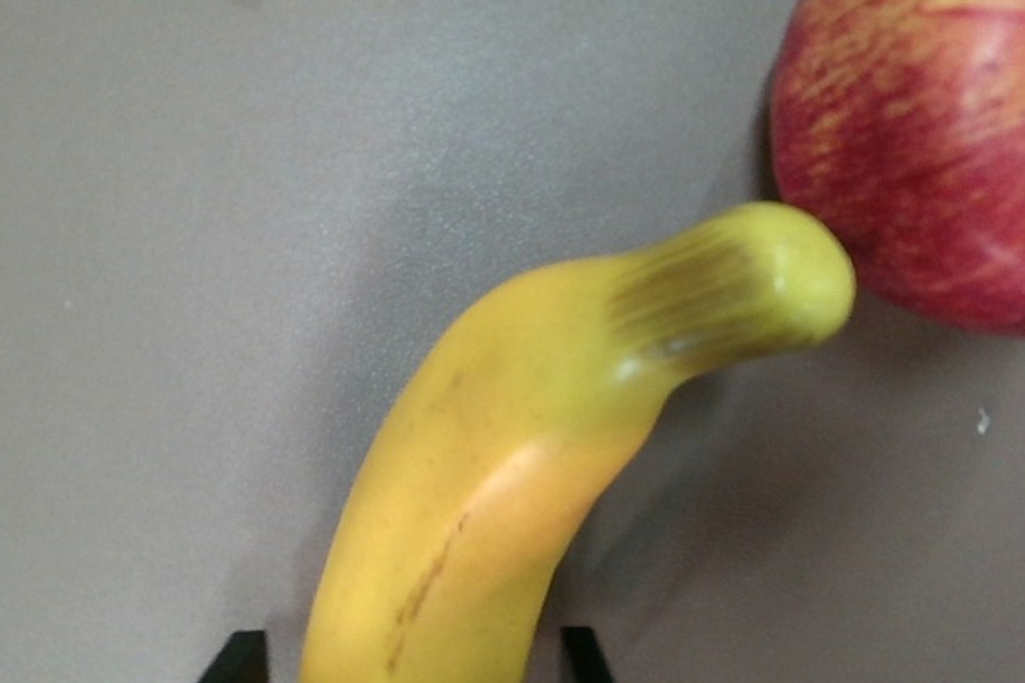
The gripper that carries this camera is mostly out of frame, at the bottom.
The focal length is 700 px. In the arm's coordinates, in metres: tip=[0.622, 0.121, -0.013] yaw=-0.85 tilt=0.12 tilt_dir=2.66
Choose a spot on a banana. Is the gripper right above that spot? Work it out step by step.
Banana: pixel (545, 387)
Where the gripper would land: (415, 659)
Error right in the picture: about 0.030 m
Error up in the picture: about 0.071 m
Picture right, in the arm's axes = (cos(yaw), sin(yaw)) = (cos(-0.85), sin(-0.85)) = (0.660, -0.751)
Picture up, in the arm's axes = (-sin(yaw), cos(yaw)) = (0.751, 0.660)
Move = error right * picture right + error up * picture up = 0.030 * (0.660, -0.751) + 0.071 * (0.751, 0.660) = (0.073, 0.024) m
Target = tip + move = (0.622, 0.121) + (0.073, 0.024) = (0.695, 0.145) m
Distance to move = sqrt(0.073^2 + 0.024^2) = 0.077 m
Lined up (within 0.02 m)? 0.077 >= 0.02, so no
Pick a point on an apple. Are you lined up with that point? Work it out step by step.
Apple: pixel (901, 87)
Where the gripper would land: (415, 659)
Error right in the picture: about 0.075 m
Error up in the picture: about 0.110 m
Picture right, in the arm's axes = (cos(yaw), sin(yaw)) = (cos(-0.85), sin(-0.85)) = (0.660, -0.751)
Picture up, in the arm's axes = (-sin(yaw), cos(yaw)) = (0.751, 0.660)
Move = error right * picture right + error up * picture up = 0.075 * (0.660, -0.751) + 0.110 * (0.751, 0.660) = (0.132, 0.016) m
Target = tip + move = (0.622, 0.121) + (0.132, 0.016) = (0.754, 0.137) m
Distance to move = sqrt(0.132^2 + 0.016^2) = 0.133 m
Lined up (within 0.02 m)? 0.133 >= 0.02, so no
